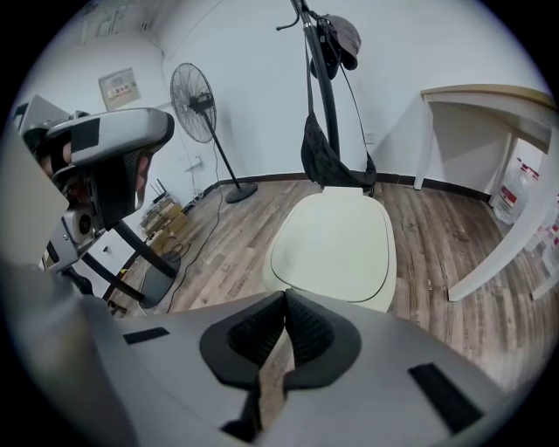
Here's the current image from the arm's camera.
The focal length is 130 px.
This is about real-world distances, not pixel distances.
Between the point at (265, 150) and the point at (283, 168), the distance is 29.1 centimetres.
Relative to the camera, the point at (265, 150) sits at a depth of 136.1 centimetres.
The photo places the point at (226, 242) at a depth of 97.5 centimetres.
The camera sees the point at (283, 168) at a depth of 143.3 centimetres.
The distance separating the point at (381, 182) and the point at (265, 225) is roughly 110.3 centimetres.
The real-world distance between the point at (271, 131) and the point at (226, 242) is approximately 113.7 centimetres.
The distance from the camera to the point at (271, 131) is 117.4 centimetres.
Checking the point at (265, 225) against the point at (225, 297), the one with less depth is the point at (225, 297).
